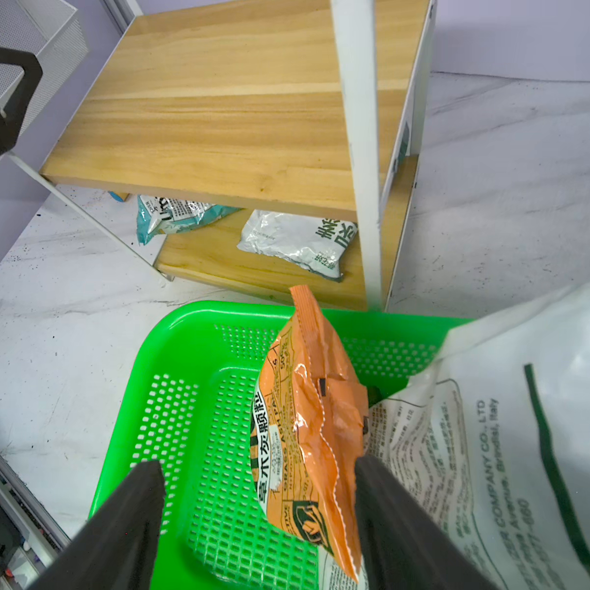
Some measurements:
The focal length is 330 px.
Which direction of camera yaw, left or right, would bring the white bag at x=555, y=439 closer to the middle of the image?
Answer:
right
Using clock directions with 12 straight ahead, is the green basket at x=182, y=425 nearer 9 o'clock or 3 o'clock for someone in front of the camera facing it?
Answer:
3 o'clock
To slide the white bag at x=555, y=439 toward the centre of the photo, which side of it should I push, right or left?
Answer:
right
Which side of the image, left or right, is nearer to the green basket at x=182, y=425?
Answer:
left
